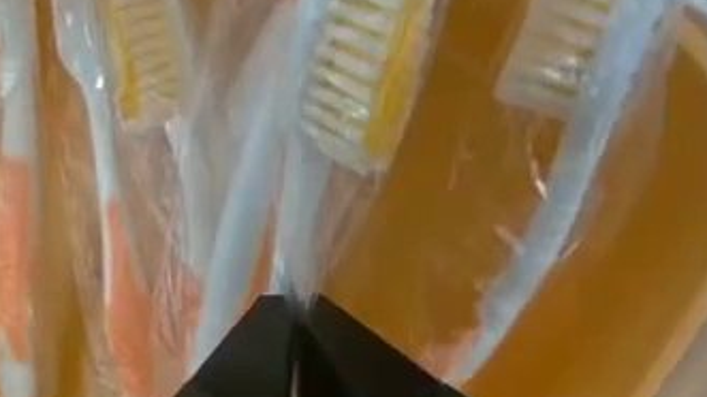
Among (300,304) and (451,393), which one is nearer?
(451,393)

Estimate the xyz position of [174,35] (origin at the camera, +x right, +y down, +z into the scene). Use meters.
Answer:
(-0.030, -0.028, 0.113)

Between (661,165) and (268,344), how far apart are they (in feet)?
0.204

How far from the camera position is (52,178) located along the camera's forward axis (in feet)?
0.429

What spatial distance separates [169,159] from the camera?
0.120 metres

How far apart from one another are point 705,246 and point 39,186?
0.371ft

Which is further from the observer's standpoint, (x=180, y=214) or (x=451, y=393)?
(x=180, y=214)

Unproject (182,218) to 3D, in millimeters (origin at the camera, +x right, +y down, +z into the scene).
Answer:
(-31, 4, 120)

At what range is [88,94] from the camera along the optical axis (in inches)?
4.67

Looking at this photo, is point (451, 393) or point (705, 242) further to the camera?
point (705, 242)

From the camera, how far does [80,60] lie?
0.116 meters

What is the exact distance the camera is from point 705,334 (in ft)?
0.635

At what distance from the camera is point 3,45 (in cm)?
10.9

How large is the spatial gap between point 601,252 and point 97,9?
9.0cm

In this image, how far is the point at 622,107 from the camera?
94mm

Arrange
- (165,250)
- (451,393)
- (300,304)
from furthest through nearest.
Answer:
1. (165,250)
2. (300,304)
3. (451,393)

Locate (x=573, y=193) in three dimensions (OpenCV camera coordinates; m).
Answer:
(0.029, -0.001, 0.101)

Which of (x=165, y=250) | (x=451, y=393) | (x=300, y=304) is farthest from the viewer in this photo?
(x=165, y=250)

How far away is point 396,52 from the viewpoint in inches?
3.78

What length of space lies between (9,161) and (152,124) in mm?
32

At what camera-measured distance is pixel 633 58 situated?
0.090 meters

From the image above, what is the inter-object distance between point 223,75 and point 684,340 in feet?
0.264
